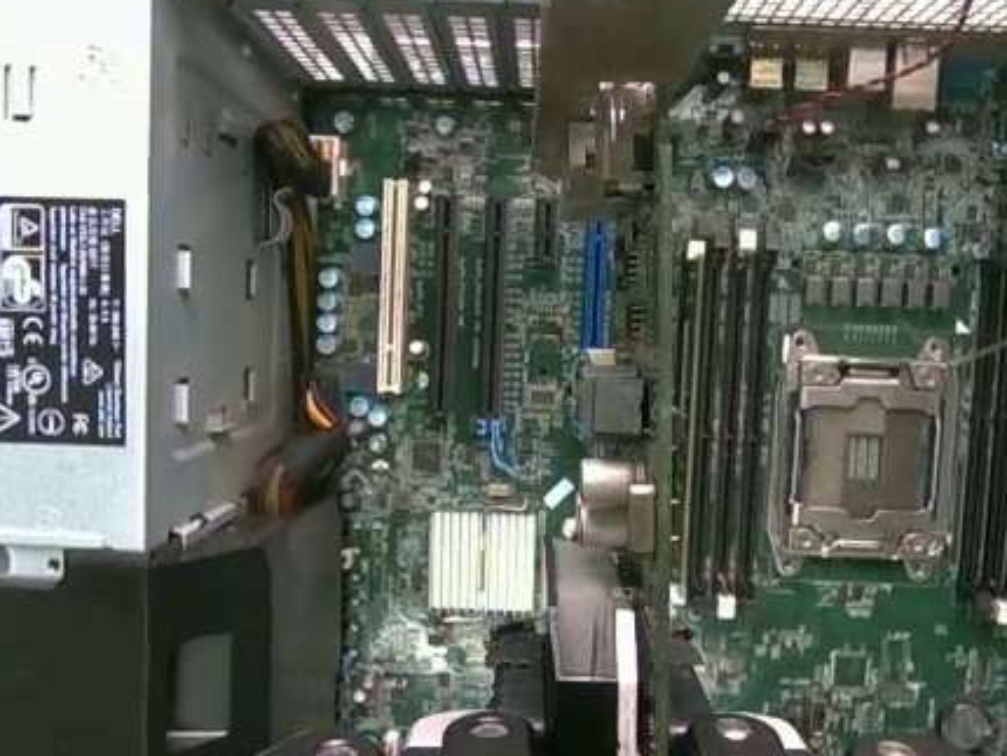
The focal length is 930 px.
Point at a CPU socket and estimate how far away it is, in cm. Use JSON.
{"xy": [865, 427], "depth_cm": 38.2}
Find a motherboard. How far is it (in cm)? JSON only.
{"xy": [881, 277], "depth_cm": 37.9}
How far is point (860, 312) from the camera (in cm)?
38.1
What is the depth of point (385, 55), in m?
0.327
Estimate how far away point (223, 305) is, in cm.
29.9
